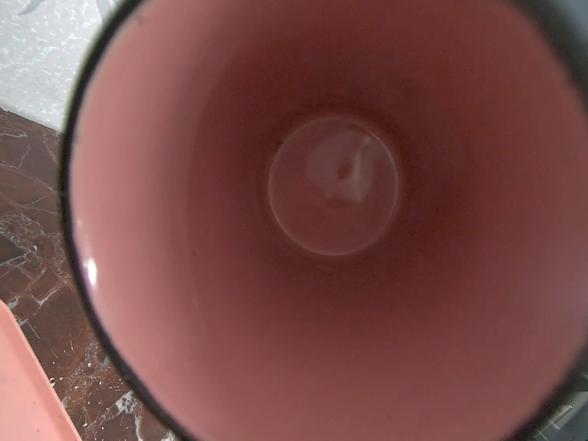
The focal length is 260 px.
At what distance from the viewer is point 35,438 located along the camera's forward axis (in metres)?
0.231

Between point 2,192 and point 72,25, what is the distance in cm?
26.9

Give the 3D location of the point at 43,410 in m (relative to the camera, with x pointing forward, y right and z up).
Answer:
(0.246, -0.244, -0.172)

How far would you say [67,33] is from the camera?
408 millimetres

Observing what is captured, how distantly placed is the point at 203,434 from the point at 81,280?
0.035m

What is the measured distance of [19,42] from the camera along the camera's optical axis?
380 mm

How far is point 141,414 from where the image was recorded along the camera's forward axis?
345 millimetres

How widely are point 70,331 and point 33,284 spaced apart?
0.067 meters

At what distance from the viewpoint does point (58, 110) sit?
507 millimetres

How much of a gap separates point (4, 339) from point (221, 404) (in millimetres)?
340

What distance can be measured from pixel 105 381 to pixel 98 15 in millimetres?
518

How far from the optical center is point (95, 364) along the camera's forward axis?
1.059ft

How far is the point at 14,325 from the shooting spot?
0.252 metres

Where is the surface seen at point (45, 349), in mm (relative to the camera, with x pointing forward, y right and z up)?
(280, -274, -133)

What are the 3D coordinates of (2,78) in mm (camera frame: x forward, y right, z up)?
(403, -468, 213)

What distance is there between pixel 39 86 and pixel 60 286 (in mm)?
355

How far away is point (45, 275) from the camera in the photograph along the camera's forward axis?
1.065ft

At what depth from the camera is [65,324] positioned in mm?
315
